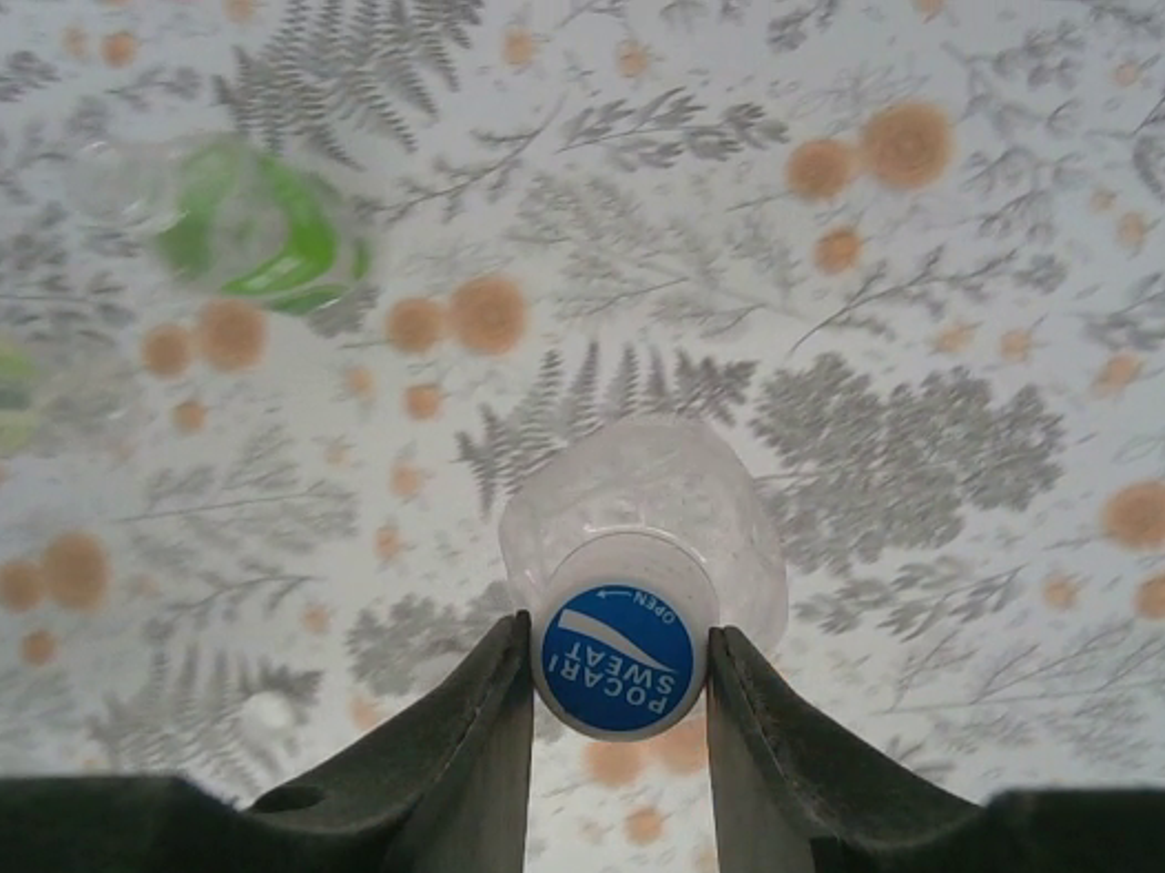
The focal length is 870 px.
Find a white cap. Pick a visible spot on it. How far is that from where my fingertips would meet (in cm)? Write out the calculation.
Where the fingertips would meet: pixel (623, 638), depth ≈ 14.9 cm
White cap: pixel (625, 617), depth ≈ 13.8 cm
Forward = object depth − fingertip depth = 13.8 − 14.9 = -1.1 cm
Right of the fingertips ≈ 0.1 cm
Down from the fingertips ≈ -0.5 cm
Straight-line distance = √(forward² + right² + down²) = √((-1.1)² + 0.1² + (-0.5)²) = 1.2 cm
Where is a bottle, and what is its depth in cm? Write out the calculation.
Position in the image: (242, 224)
Edges: (188, 281), (254, 148)
Span in pixels = √((254 − 188)² + (281 − 148)²) = 148 px
True span ≈ 6.2 cm
Depth = focal length × true span ÷ span in pixels = 870 × 6.2 ÷ 148 = 36.4 cm
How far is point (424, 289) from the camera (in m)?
0.45
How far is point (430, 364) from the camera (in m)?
0.45
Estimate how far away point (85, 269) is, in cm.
48.3
